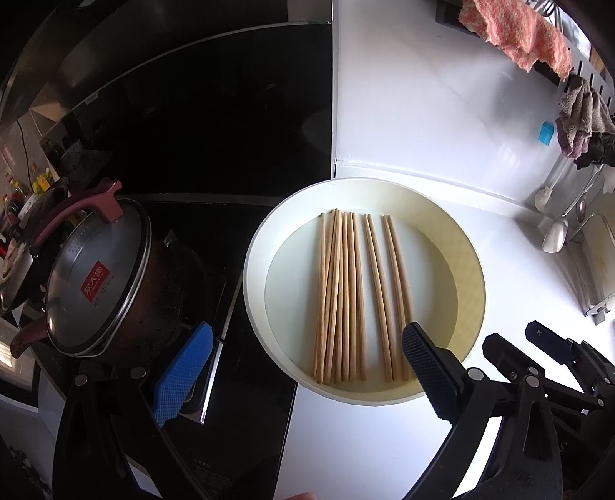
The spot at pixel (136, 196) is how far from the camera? I'd say 438mm.
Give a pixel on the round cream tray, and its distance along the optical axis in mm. (268, 239), 294mm
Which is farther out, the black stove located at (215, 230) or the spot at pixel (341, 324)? The black stove located at (215, 230) is deeper.
